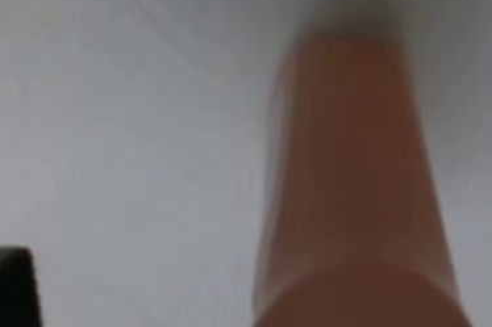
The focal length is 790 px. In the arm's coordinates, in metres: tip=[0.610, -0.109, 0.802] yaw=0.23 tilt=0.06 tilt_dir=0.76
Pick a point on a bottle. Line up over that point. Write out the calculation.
Bottle: pixel (347, 193)
Spot straight below the gripper: (320, 111)
Offset right in the image ≈ 0.000 m
Offset up in the image ≈ 0.016 m, after correcting for the viewing angle (in raw pixels, the point is below the landing spot)
Image right, in the arm's axes = (cos(yaw), sin(yaw)) = (cos(0.23), sin(0.23)) = (0.974, 0.228)
Image up, in the arm's axes = (-sin(yaw), cos(yaw)) = (-0.228, 0.974)
Move = offset right × image right + offset up × image up = 0.000 × (0.974, 0.228) + 0.016 × (-0.228, 0.974) = (-0.004, 0.016) m
Goal = tip + move = (0.610, -0.109) + (-0.004, 0.016) = (0.606, -0.093) m
Distance to move = √((-0.004)² + 0.016²) = 0.016 m
Lined up to begin with (within 0.02 m)? 0.016 < 0.02, so yes
